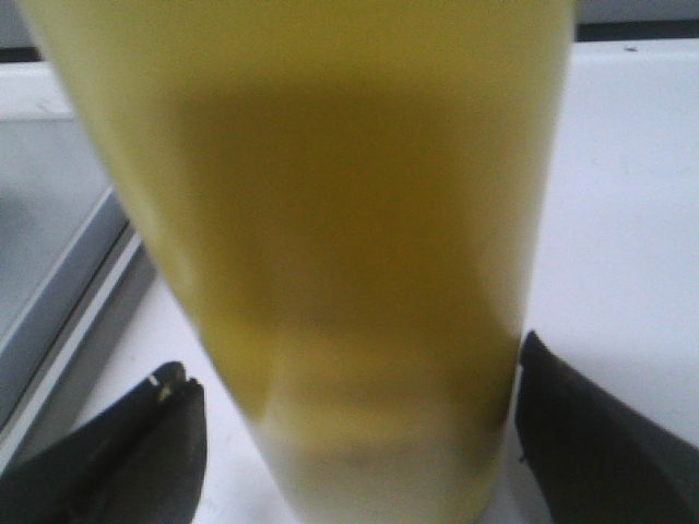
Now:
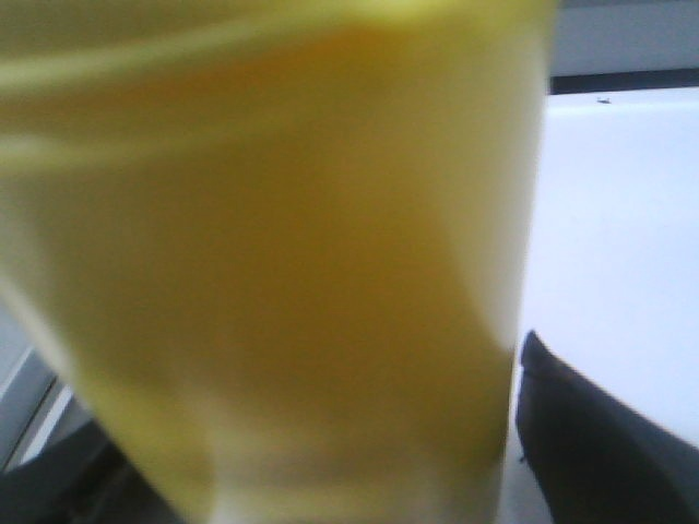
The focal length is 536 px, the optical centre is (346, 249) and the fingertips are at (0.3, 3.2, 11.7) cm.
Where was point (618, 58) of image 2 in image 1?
[647, 5]
